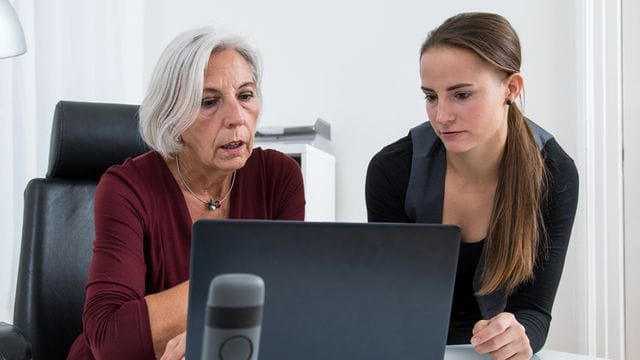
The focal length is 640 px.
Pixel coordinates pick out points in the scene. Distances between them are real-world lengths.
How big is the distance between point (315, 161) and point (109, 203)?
1.30 metres

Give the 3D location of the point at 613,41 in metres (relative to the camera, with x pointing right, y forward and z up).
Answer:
(1.00, 2.20, 0.47)

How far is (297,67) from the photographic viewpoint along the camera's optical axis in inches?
107

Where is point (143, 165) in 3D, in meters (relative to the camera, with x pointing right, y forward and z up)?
(-0.34, 1.24, 0.03)

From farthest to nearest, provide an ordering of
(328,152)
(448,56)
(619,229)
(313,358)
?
(328,152) → (619,229) → (448,56) → (313,358)

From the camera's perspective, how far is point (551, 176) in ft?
4.19

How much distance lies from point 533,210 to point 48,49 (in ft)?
5.72

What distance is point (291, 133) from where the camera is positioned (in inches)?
93.7

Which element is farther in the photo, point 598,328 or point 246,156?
point 598,328

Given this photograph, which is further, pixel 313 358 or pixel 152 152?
pixel 152 152

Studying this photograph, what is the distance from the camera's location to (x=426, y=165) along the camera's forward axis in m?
1.35

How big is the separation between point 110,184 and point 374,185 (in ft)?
1.74

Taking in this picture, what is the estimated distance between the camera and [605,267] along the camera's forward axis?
7.19ft

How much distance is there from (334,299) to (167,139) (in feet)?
2.36

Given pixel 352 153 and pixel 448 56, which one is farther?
pixel 352 153

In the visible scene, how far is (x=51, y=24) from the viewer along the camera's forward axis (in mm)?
2227

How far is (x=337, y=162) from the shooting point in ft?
8.64

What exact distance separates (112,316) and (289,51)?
6.32ft

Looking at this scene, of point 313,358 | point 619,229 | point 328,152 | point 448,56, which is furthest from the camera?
point 328,152

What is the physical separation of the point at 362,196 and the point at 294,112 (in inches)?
18.2

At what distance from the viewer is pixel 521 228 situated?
1231mm

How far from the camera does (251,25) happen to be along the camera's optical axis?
9.21 feet

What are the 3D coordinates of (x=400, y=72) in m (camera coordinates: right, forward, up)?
(0.32, 2.56, 0.43)
